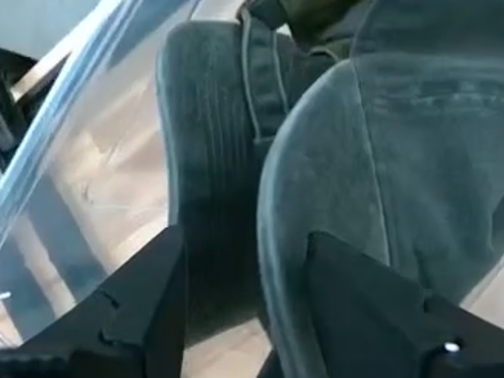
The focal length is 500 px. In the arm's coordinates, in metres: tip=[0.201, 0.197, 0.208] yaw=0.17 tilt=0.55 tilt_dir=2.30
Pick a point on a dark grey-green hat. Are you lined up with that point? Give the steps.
Dark grey-green hat: at (386, 145)
Going straight down, the gripper lands at: (253, 251)
Gap right in the image ≈ 0.030 m
Gap up in the image ≈ 0.029 m
Image right, in the arm's axes = (cos(yaw), sin(yaw)) = (cos(0.17), sin(0.17)) = (0.986, 0.169)
Image up, in the arm's axes = (-sin(yaw), cos(yaw)) = (-0.169, 0.986)
Move = gap right * image right + gap up * image up = 0.030 * (0.986, 0.169) + 0.029 * (-0.169, 0.986) = (0.025, 0.034) m
Goal = tip + move = (0.201, 0.197) + (0.025, 0.034) = (0.226, 0.231) m
Distance to move = sqrt(0.025^2 + 0.034^2) = 0.042 m
Lined up (within 0.02 m)? 0.042 >= 0.02, so no
